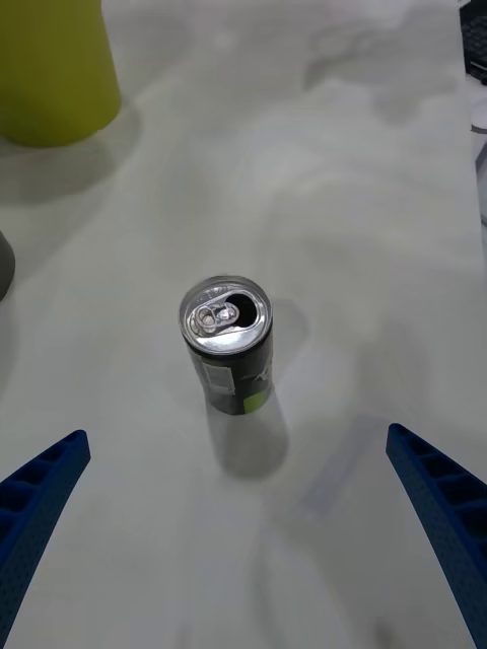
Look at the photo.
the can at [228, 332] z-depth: 21.8 cm
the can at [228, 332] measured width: 4.9 cm
